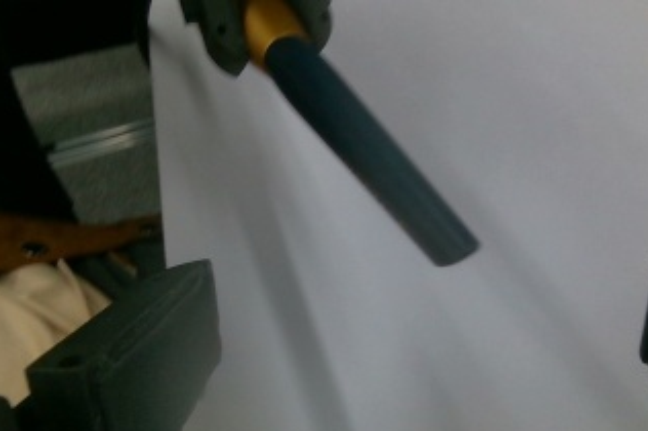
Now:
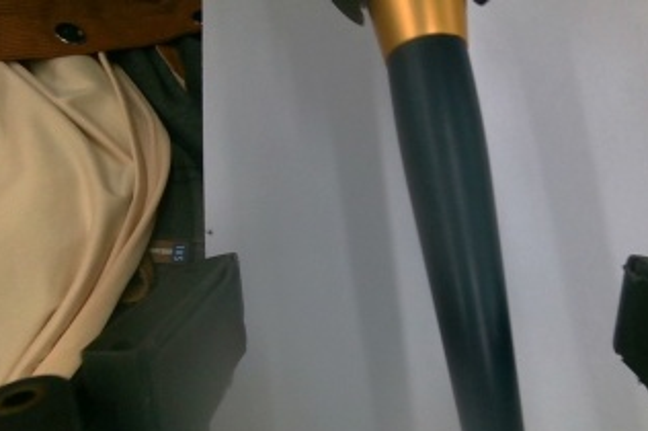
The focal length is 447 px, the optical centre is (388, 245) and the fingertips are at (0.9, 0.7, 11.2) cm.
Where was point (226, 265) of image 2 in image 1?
[197, 272]
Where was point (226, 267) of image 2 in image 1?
[197, 274]
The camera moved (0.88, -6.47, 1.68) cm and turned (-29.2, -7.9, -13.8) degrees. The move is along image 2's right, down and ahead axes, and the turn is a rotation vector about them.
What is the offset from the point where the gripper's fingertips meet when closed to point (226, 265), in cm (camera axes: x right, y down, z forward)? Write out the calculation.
Match in image 1: (197, 272)
Lens distortion: small
With the camera's turn undone = (197, 272) rotated by (29.2, 7.9, 13.8) degrees = (275, -9)
Parallax in y = -9 - 265 = -274 px
Pixels from centre = -9 - 245 = -254 px
Depth = (focal length · move down - pixels from centre · move ahead) / parallax = (447 · (-6.47) - (-254) · 1.68) / (-274) = (-2892.09 - (-426.72)) / (-274) = -2465.37 / (-274) = 9.0 cm
Right of the camera = (x - centre x) · depth / focal length = (226 - 388) · 9.0 / 447 = -3.3 cm
Down from the camera = (y - centre y) · depth / focal length = (265 - 245) · 9.0 / 447 = 0.4 cm
Offset = (right, down, depth) - fingertips = (-3.3, 0.4, 9.0) - (0.9, 0.7, 11.2) = (-4.2, -0.3, -2.2) cm
Between the fingers? maybe
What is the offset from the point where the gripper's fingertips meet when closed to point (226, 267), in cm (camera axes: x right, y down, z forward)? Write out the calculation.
Match in image 1: (197, 274)
Lens distortion: small
With the camera's turn undone = (197, 274) rotated by (29.2, 7.9, 13.8) degrees = (275, -7)
Parallax in y = -7 - 267 = -274 px
Pixels from centre = -7 - 245 = -252 px
Depth = (focal length · move down - pixels from centre · move ahead) / parallax = (447 · (-6.47) - (-252) · 1.68) / (-274) = (-2892.09 - (-423.36)) / (-274) = -2468.73 / (-274) = 9.0 cm
Right of the camera = (x - centre x) · depth / focal length = (226 - 388) · 9.0 / 447 = -3.3 cm
Down from the camera = (y - centre y) · depth / focal length = (267 - 245) · 9.0 / 447 = 0.4 cm
Offset = (right, down, depth) - fingertips = (-3.3, 0.4, 9.0) - (0.9, 0.7, 11.2) = (-4.2, -0.3, -2.2) cm
Between the fingers? maybe
